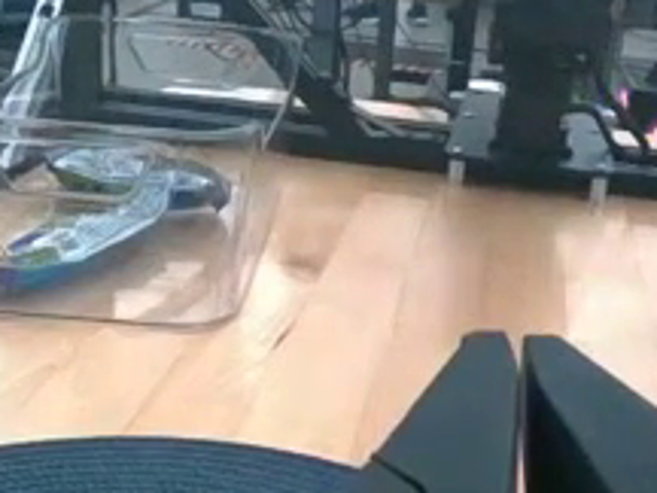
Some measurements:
point (351, 336) distance to camera (cm)	50.3
point (634, 229) distance to camera (cm)	66.9
point (387, 384) distance to camera (cm)	46.3
point (132, 311) distance to camera (cm)	51.4
point (542, 25) distance to camera (cm)	69.5
point (217, 421) distance to camera (cm)	42.8
point (132, 311) → point (387, 384) length (cm)	13.9
point (138, 95) z distance from camera (cm)	82.4
